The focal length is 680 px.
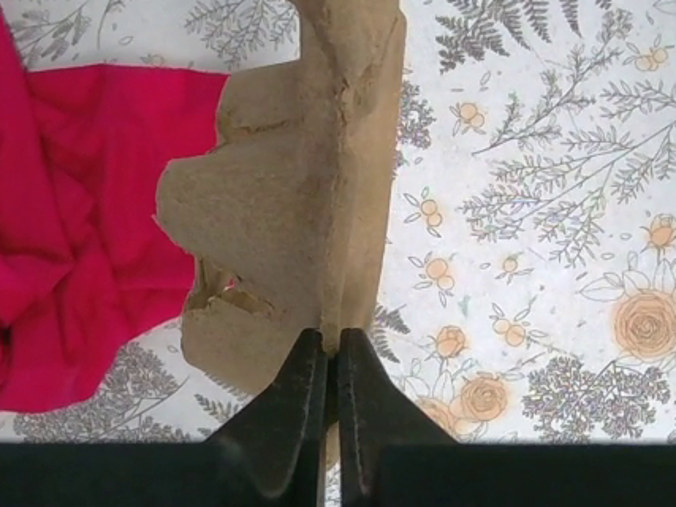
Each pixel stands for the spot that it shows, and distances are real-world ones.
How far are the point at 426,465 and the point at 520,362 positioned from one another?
38.9 cm

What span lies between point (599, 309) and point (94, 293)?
0.297m

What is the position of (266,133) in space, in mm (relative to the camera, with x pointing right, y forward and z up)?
(-17, 164, 29)

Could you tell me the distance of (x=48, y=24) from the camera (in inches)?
16.48

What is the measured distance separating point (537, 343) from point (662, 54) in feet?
0.603

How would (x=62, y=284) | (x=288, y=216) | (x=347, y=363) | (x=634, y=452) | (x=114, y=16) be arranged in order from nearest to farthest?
(x=634, y=452) → (x=347, y=363) → (x=288, y=216) → (x=62, y=284) → (x=114, y=16)

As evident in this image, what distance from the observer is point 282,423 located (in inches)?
3.54

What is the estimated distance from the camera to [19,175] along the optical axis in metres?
0.387

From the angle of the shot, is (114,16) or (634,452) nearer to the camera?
(634,452)

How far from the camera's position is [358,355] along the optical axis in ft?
0.400

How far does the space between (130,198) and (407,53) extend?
0.606 ft

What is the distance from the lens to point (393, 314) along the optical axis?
40.9cm

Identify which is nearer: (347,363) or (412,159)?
(347,363)

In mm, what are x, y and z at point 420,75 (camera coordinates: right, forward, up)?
(49, 402, 105)

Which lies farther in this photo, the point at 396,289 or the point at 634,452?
the point at 396,289

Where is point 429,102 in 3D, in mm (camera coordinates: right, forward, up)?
(55, 402, 90)

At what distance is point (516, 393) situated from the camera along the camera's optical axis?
40.6 cm

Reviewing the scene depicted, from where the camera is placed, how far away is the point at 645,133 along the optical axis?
0.394 meters

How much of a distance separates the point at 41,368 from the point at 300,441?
32.3 centimetres

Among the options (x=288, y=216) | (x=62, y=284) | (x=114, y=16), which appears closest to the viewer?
(x=288, y=216)

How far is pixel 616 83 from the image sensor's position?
0.394m

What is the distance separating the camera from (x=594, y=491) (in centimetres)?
3.3

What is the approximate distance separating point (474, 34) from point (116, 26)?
217 mm
